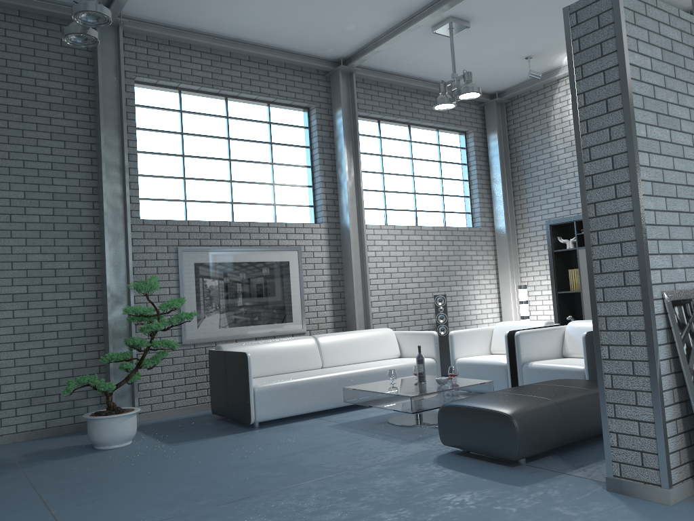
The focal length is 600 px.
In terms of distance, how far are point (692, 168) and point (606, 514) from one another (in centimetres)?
183

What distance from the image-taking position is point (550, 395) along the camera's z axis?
386cm

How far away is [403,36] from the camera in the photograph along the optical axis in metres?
6.59

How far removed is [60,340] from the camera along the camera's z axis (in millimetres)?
5557

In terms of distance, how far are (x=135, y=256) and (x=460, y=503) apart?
4241 mm

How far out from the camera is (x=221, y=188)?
22.4ft

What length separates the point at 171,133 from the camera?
6556 mm

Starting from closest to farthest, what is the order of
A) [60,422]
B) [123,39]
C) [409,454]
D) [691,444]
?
[691,444] → [409,454] → [60,422] → [123,39]

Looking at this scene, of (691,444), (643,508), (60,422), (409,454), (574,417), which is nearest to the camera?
(643,508)

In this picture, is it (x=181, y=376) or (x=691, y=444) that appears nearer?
(x=691, y=444)

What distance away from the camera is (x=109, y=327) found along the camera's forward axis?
5.53m

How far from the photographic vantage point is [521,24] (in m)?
6.76

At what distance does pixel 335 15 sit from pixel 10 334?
14.4 ft

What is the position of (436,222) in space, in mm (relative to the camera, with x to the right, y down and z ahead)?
(1302, -555, 8714)

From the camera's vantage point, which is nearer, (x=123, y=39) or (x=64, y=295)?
(x=64, y=295)

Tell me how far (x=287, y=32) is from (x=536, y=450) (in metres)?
5.04

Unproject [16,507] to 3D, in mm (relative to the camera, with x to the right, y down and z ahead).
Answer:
(-1868, 1393, 3399)

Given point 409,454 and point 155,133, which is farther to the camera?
point 155,133

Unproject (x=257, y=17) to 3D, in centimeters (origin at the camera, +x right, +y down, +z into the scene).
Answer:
(-92, -249, 617)

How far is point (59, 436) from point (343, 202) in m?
3.91

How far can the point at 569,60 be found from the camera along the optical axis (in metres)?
3.15

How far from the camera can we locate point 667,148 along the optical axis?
3066 millimetres

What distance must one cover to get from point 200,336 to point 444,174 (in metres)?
4.45
